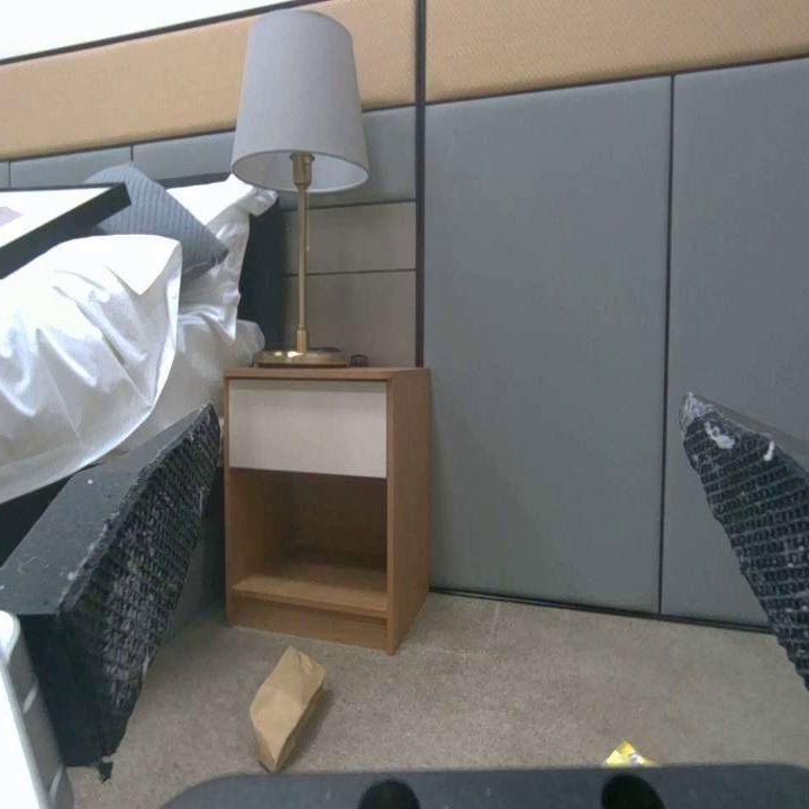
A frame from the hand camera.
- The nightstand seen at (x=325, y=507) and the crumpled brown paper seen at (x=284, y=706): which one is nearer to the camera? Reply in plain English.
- Of the nightstand seen at (x=325, y=507) and the crumpled brown paper seen at (x=284, y=706), the lower depth value goes to the crumpled brown paper.
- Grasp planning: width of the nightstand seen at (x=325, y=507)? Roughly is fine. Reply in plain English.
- Edge to edge, the nightstand seen at (x=325, y=507) spans 18 inches.
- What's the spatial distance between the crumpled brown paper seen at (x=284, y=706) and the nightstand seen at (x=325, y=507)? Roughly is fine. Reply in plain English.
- The segment joining the crumpled brown paper seen at (x=284, y=706) and the nightstand seen at (x=325, y=507) has a length of 25 inches.
